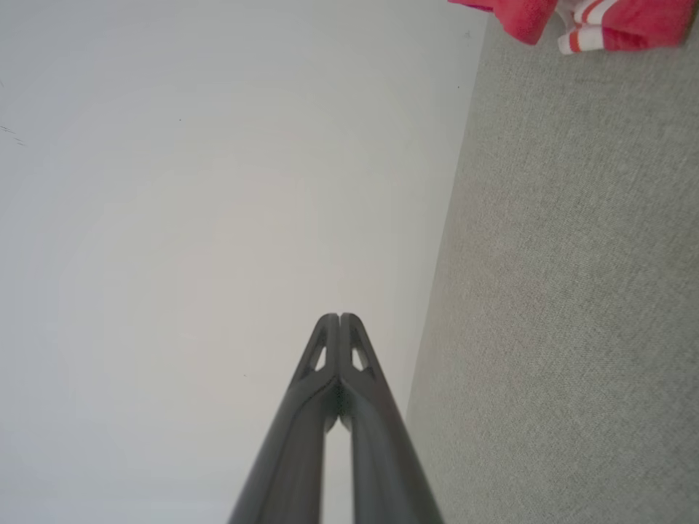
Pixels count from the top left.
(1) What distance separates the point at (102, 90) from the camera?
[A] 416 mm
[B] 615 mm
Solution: A
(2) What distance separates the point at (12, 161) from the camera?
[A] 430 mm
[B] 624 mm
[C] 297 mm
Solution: A
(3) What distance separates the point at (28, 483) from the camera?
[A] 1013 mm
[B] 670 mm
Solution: B
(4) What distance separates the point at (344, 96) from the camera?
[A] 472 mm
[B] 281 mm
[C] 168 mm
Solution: A
